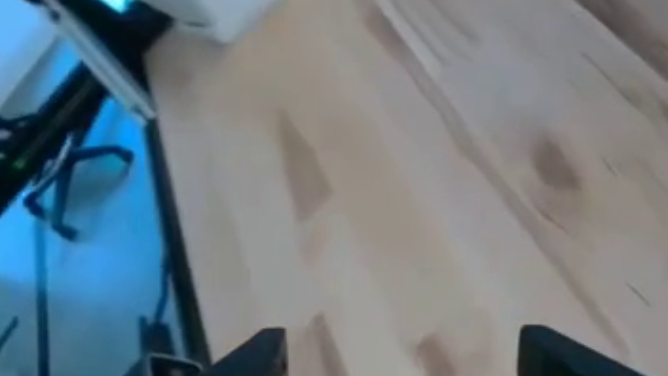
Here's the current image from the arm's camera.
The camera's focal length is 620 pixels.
(1) Give me the depth of pixel 424,122. Report lengths in centimetres. Digits only.
Solution: 38.3
(2) Give me the depth of pixel 44,209. Report lengths in centimetres. Digits only.
Solution: 284.6
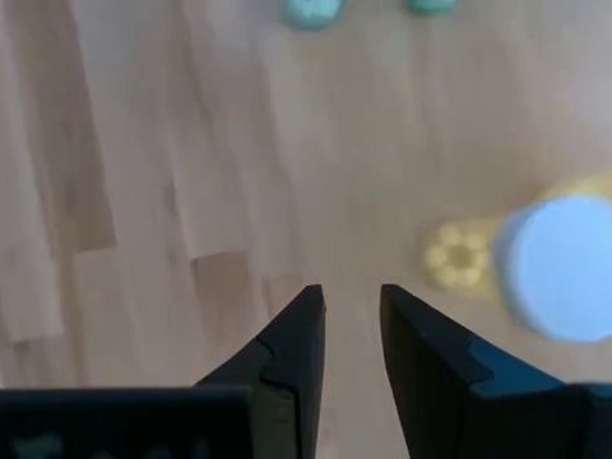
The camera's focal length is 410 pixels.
(3) Give me the depth of pixel 457,107. Report lengths in centimetres. Digits only.
Solution: 28.5
(4) Give me the depth of pixel 5,239. Report lengths in centimetres. Digits only.
Solution: 27.3
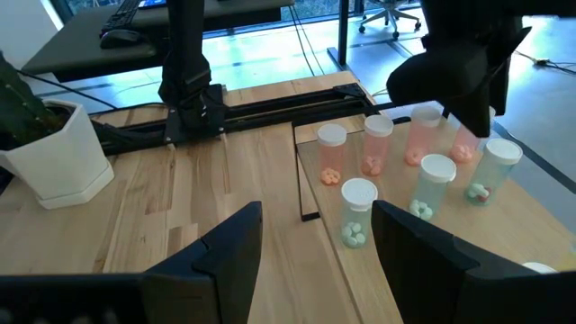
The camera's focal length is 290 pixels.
(5) Give me the depth of pixel 108,248. Report lengths in centimetres. Digits only.
Solution: 43.4
(6) Give me the depth of pixel 228,303. Report lengths in centimetres. Digits only.
Solution: 6.6
